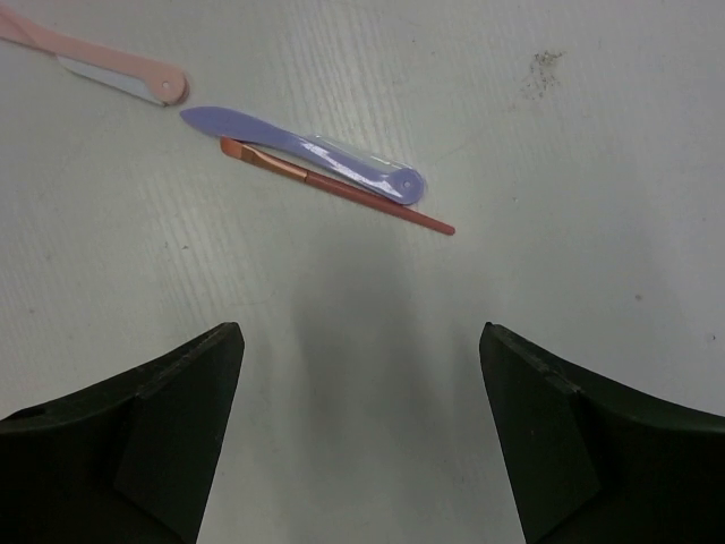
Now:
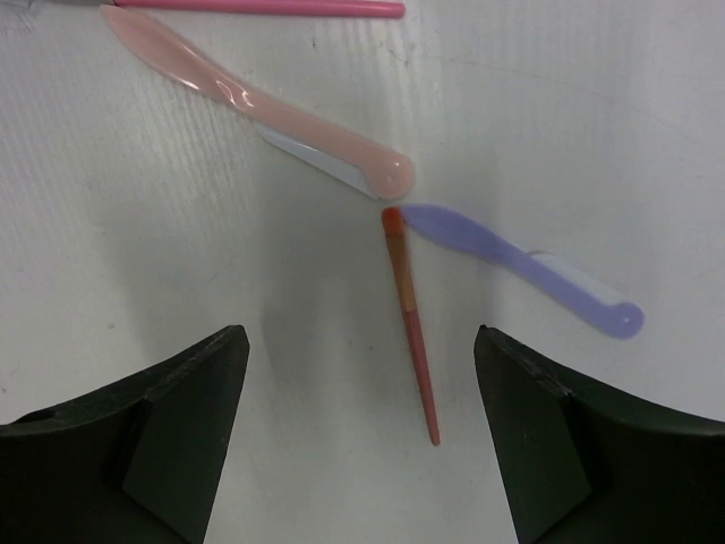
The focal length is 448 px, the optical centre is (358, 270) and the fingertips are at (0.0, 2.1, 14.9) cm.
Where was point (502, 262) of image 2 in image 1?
[274, 145]
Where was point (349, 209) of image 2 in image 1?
[143, 117]
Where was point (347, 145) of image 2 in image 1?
[130, 64]
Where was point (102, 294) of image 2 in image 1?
out of view
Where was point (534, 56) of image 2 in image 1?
out of view
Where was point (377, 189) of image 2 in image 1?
[159, 95]
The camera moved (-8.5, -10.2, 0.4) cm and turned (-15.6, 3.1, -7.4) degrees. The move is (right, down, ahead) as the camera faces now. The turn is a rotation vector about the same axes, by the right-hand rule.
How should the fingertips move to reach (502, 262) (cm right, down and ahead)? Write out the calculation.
In image 1: (274, 145)
Lens distortion: small
Without the rotation = (274, 145) rotated by (15.6, -3.1, 7.4) degrees = (264, -17)
Shift in y = -17 - 262 = -279 px
Pixels from centre = -17 - 270 = -287 px
Depth = (focal length * move down - pixels from centre * move ahead) / shift = (448 * (-10.2) - (-287) * 0.4) / (-279) = (-4569.6 - (-114.8)) / (-279) = -4454.8 / (-279) = 16.0 cm
Right of the camera = (x - centre x) * depth / focal length = (502 - 358) * 16.0 / 448 = 5.1 cm
Down from the camera = (y - centre y) * depth / focal length = (262 - 270) * 16.0 / 448 = -0.3 cm
Offset = (right, down, depth) - fingertips = (5.1, -0.3, 16.0) - (0.0, 2.1, 14.9) = (5.1, -2.4, 1.1) cm
Between the fingers? no
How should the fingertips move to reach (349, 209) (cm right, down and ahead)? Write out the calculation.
In image 1: (143, 117)
Lens distortion: small
Without the rotation = (143, 117) rotated by (15.6, -3.1, 7.4) degrees = (109, -80)
Shift in y = -80 - 209 = -289 px
Pixels from centre = -80 - 270 = -350 px
Depth = (focal length * move down - pixels from centre * move ahead) / shift = (448 * (-10.2) - (-350) * 0.4) / (-289) = (-4569.6 - (-140)) / (-289) = -4429.6 / (-289) = 15.3 cm
Right of the camera = (x - centre x) * depth / focal length = (349 - 358) * 15.3 / 448 = -0.3 cm
Down from the camera = (y - centre y) * depth / focal length = (209 - 270) * 15.3 / 448 = -2.1 cm
Offset = (right, down, depth) - fingertips = (-0.3, -2.1, 15.3) - (0.0, 2.1, 14.9) = (-0.3, -4.2, 0.4) cm
Between the fingers? no
